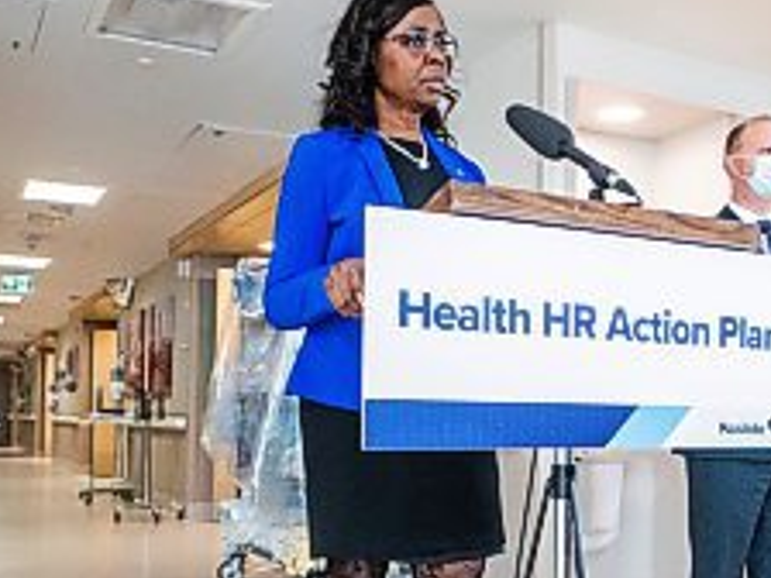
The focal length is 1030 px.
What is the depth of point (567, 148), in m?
1.40
